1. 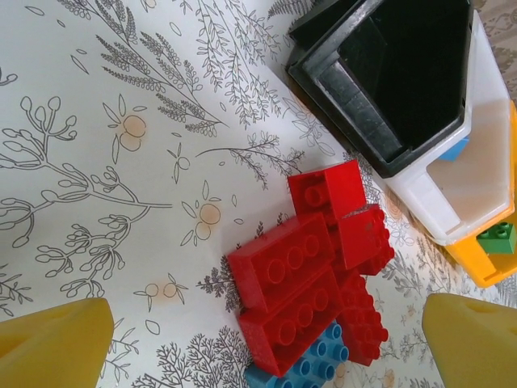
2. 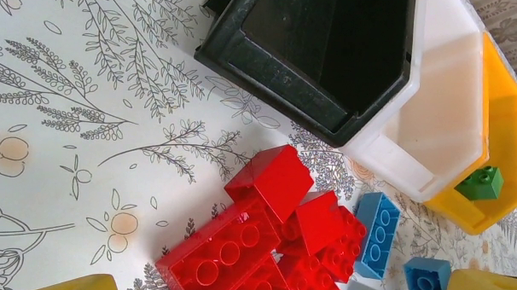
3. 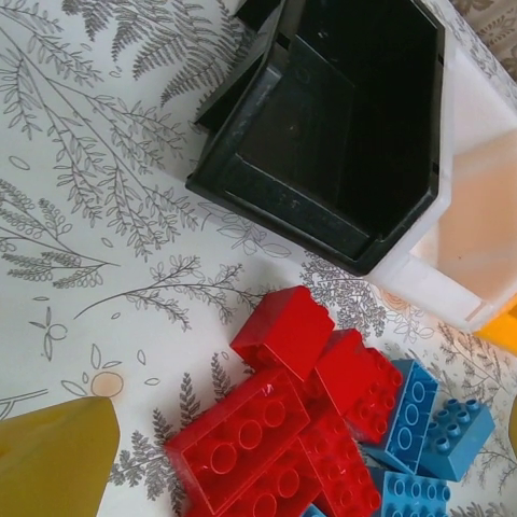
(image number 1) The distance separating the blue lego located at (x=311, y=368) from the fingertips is 4.2in.
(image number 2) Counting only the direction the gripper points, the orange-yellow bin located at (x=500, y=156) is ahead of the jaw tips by 10.8in.
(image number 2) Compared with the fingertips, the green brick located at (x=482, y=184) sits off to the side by 8.1in to the right.
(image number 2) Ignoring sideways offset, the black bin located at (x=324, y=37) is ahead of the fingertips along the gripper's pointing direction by 9.4in.
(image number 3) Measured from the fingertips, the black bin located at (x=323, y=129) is 9.6in away.
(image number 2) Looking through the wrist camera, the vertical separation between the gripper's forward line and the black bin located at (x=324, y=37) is 1.8in up.
